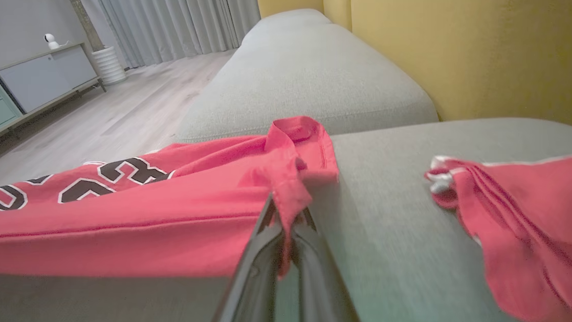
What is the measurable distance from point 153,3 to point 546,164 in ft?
13.207

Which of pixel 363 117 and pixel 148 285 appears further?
pixel 363 117

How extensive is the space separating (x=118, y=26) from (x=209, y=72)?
1.929 m

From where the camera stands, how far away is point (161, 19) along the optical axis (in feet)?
10.703

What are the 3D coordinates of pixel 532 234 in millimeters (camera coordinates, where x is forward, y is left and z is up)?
(113, -117, -35)

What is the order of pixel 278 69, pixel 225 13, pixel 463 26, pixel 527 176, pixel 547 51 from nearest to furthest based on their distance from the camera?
pixel 527 176 → pixel 547 51 → pixel 463 26 → pixel 278 69 → pixel 225 13

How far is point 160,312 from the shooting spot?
0.514 feet

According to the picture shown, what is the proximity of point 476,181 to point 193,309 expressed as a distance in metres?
0.198

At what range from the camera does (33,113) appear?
1.860 meters

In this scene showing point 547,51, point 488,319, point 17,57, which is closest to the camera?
point 488,319

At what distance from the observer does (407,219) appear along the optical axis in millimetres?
191

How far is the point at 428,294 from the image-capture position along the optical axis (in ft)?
0.470

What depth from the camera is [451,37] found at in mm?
460

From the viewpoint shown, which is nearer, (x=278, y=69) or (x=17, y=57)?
(x=278, y=69)

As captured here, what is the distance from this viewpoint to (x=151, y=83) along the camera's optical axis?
2.551m

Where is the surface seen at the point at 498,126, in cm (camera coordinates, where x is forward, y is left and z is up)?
(30.9, -26.4, 4.3)

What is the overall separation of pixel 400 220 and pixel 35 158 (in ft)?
6.787

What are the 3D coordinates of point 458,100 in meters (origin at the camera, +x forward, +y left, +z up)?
(0.467, -0.319, 0.112)

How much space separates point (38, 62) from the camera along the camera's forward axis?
1.934 m

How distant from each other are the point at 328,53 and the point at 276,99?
1.011 feet

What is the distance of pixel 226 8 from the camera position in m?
3.178

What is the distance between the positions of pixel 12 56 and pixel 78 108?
0.618 m

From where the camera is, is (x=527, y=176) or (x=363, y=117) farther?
(x=363, y=117)
